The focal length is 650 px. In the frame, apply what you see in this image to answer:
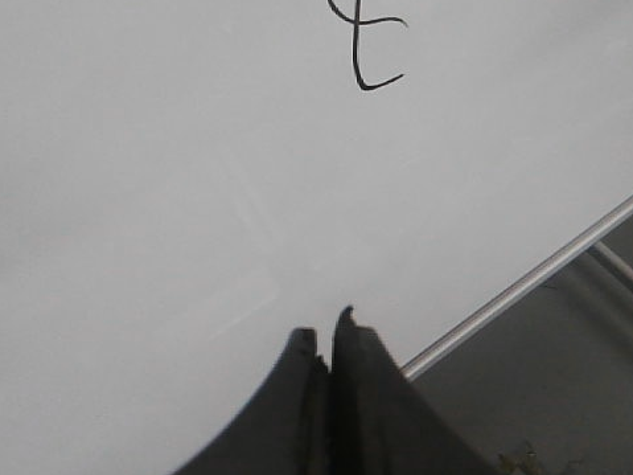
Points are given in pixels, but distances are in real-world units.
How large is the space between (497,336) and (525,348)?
0.181ft

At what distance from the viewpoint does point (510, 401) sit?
119.1cm

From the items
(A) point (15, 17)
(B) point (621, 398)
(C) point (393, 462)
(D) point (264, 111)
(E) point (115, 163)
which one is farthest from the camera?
(B) point (621, 398)

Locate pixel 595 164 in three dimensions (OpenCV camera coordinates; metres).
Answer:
(0.229, -0.060, 0.527)

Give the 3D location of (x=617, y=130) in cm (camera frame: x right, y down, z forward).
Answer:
(24.7, -8.8, 52.6)

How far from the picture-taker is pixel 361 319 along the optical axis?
1.516ft

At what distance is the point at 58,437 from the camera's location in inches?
15.03

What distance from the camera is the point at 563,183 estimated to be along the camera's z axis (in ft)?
1.693

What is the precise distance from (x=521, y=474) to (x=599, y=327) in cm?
33.0

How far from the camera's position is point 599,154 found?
52.6 cm

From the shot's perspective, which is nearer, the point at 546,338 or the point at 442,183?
the point at 442,183

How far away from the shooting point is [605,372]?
3.969 feet

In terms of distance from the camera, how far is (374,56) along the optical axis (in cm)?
39.9

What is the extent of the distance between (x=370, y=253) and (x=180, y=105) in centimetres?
16.8

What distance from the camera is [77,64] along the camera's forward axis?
321 mm

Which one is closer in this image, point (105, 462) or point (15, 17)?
point (15, 17)

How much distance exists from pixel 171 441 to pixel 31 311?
0.128 metres

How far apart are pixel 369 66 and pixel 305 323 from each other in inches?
6.83

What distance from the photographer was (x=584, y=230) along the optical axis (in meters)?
0.550

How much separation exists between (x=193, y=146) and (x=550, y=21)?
270 mm

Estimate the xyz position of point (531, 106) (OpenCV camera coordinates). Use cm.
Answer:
(15.8, -9.6, 47.2)

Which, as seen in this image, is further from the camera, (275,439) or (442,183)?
(442,183)

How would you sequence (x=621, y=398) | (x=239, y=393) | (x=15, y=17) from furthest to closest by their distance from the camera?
(x=621, y=398), (x=239, y=393), (x=15, y=17)
